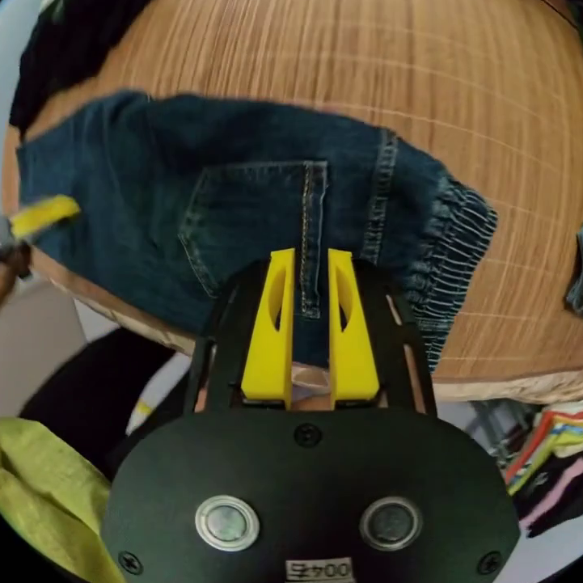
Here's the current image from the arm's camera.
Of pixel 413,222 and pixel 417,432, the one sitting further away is pixel 413,222.
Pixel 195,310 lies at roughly 25 centimeters from the camera.
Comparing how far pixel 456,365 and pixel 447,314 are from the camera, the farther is pixel 456,365.
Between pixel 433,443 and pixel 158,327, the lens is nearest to pixel 433,443.
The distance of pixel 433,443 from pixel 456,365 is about 27 centimeters.
